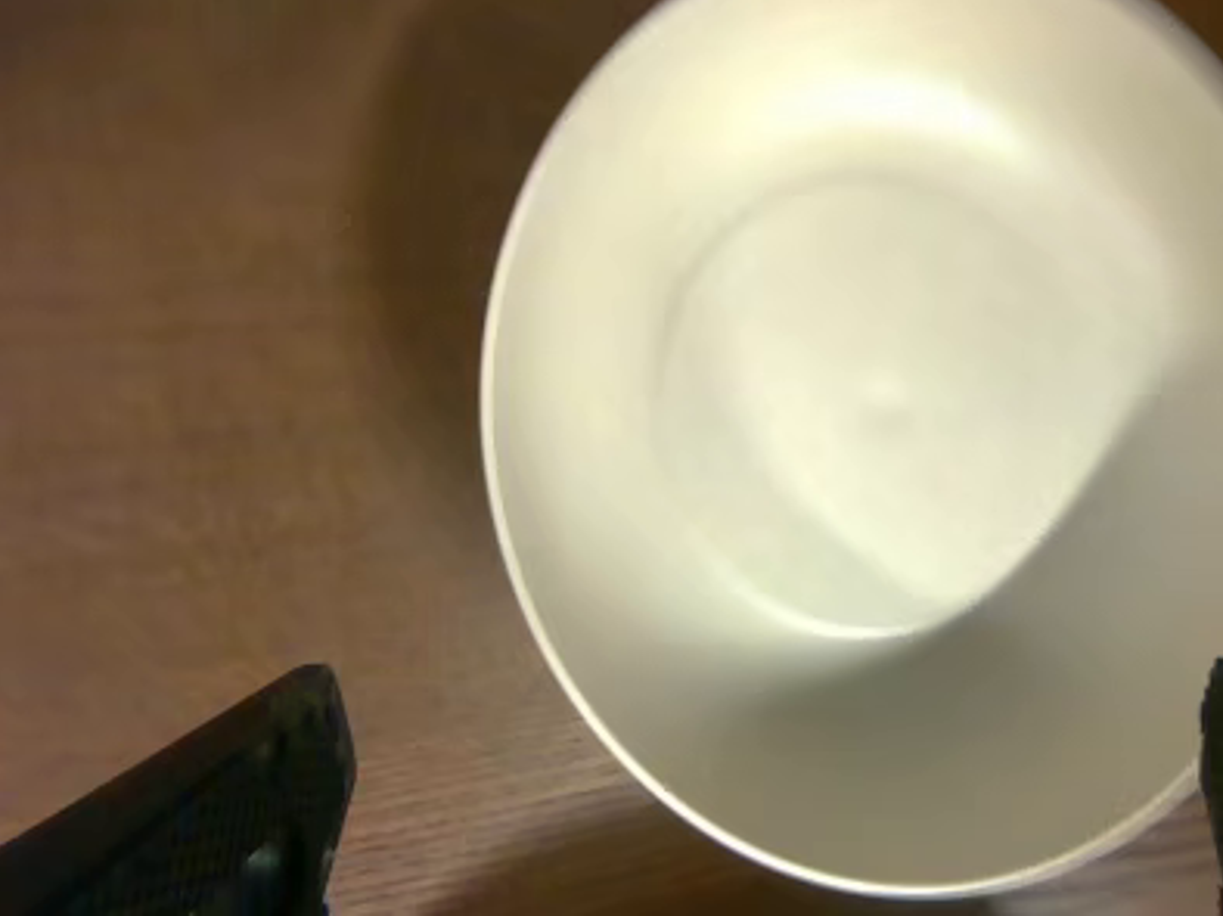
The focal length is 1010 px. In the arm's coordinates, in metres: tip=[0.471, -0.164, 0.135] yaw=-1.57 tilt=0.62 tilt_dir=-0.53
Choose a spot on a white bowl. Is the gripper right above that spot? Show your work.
White bowl: pixel (911, 383)
Spot straight below the gripper: (555, 577)
Error right in the image ≈ 0.092 m
Error up in the image ≈ 0.044 m
Image right, in the arm's axes = (cos(yaw), sin(yaw)) = (cos(-1.57), sin(-1.57)) = (0.001, -1.000)
Image up, in the arm's axes = (-sin(yaw), cos(yaw)) = (1.000, 0.001)
Move = error right × image right + error up × image up = 0.092 × (0.001, -1.000) + 0.044 × (1.000, 0.001) = (0.044, -0.092) m
Goal = tip + move = (0.471, -0.164) + (0.044, -0.092) = (0.515, -0.256) m
Length of the move = √(0.044² + (-0.092)²) = 0.102 m
Lined up (within 0.02 m)? 0.102 ≥ 0.02, so no
